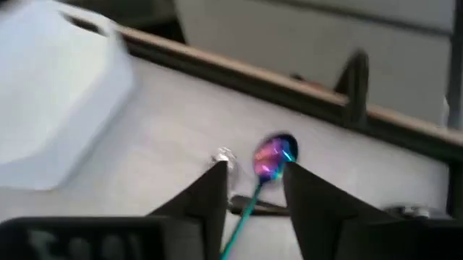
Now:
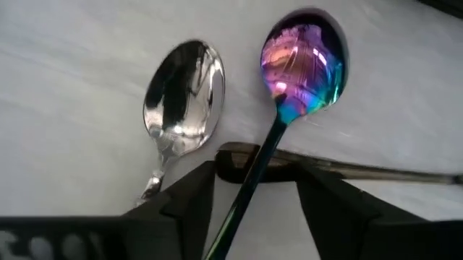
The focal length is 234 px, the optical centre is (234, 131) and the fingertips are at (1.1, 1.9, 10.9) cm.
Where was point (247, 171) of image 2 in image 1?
[243, 208]
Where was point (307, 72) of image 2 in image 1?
[277, 161]
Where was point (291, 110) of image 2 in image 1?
[266, 178]
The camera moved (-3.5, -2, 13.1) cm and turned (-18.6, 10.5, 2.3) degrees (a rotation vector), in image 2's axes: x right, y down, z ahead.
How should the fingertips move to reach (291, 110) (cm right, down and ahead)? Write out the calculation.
In image 1: (266, 178)
Lens distortion: small
Corrected for the turn = (266, 178) rotated by (18.6, -10.5, -2.3) degrees = (223, 101)
Disparity in x = 223 - 291 = -68 px
Pixels from centre = 223 - 234 = -11 px
Depth = (focal length * move right - pixels from centre * move ahead) / disparity = (234 * (-3.5) - (-11) * 13.1) / (-68) = (-819 - (-144.1)) / (-68) = -674.9 / (-68) = 9.9 cm
Right of the camera = (x - centre x) * depth / focal length = (291 - 234) * 9.9 / 234 = 2.4 cm
Down from the camera = (y - centre y) * depth / focal length = (110 - 131) * 9.9 / 234 = -0.9 cm
From the fingertips = (right, down, depth) - fingertips = (2.4, -0.9, 9.9) - (1.1, 1.9, 10.9) = (1.3, -2.8, -1.0) cm
Between the fingers? no
